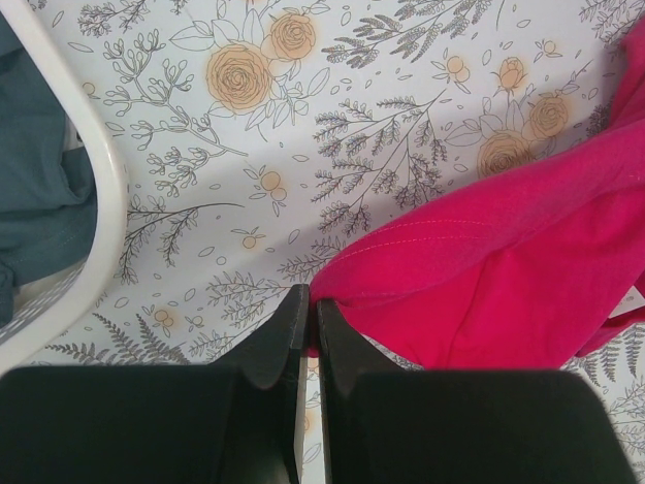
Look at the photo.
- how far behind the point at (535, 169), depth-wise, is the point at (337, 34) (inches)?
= 2.8
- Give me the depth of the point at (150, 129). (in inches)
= 9.7
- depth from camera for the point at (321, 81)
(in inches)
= 9.9
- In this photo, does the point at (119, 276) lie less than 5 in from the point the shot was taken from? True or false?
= false
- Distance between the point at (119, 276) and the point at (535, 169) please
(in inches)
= 9.7
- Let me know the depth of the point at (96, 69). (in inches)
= 9.3
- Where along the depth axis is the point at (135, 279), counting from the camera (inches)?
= 10.3
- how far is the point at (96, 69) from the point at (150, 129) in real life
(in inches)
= 1.8
